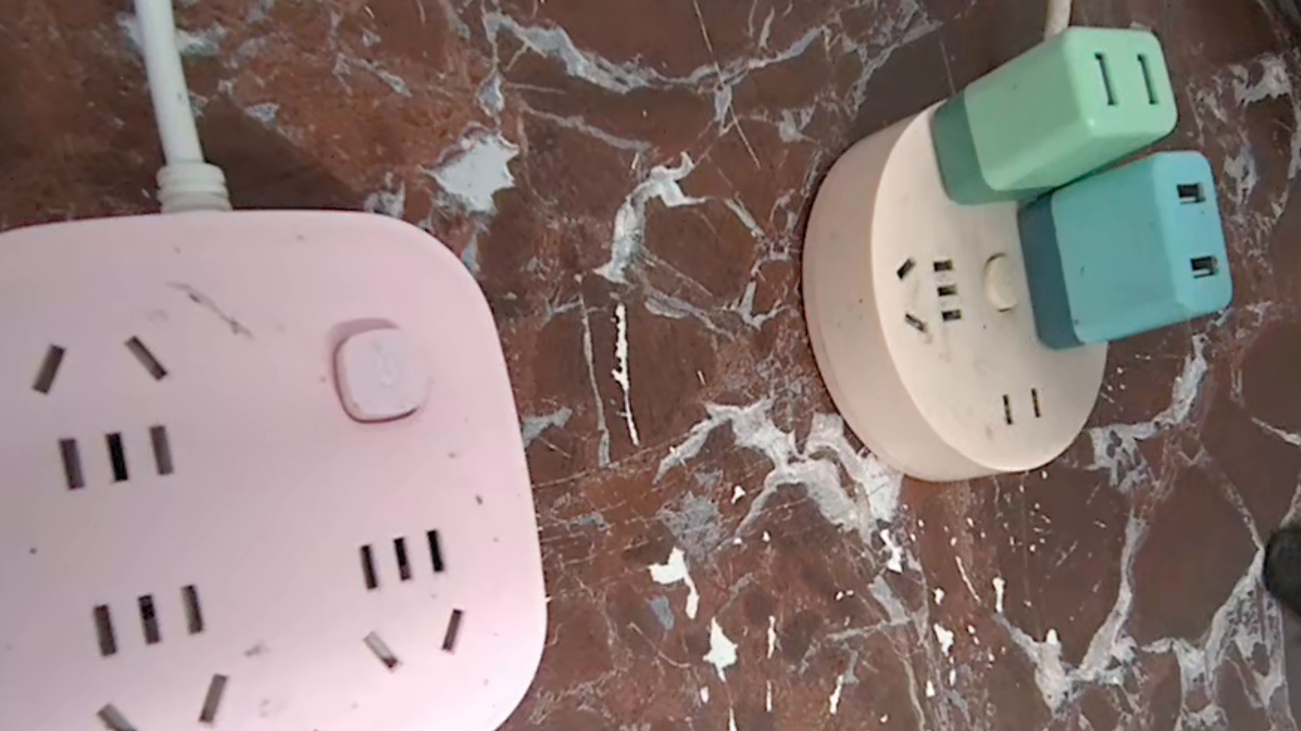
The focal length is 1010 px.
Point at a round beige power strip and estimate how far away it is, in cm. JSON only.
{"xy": [951, 388], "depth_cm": 27.1}
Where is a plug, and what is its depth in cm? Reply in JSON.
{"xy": [1070, 109], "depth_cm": 23.9}
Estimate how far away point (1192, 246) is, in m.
0.260
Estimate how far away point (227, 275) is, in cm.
17.2
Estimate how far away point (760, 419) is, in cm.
27.2
